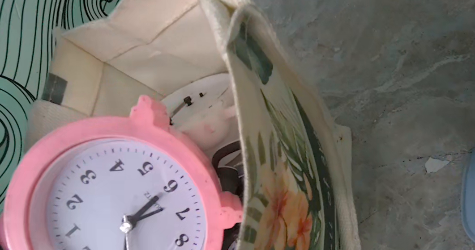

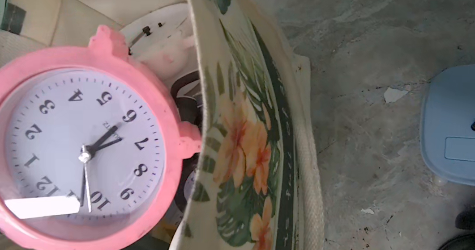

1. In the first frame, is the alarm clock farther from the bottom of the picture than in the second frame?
no
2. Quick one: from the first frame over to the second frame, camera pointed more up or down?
down
